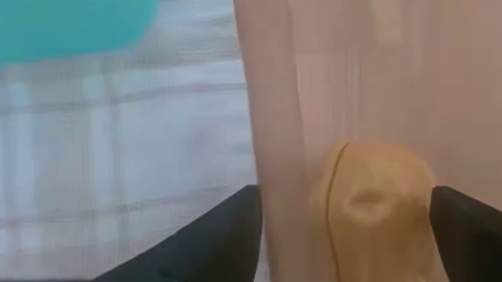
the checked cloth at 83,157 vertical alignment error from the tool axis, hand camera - 0.5 cm up.
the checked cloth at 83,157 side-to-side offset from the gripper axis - 8.8 cm left.
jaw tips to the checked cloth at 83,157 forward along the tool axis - 2.7 cm.
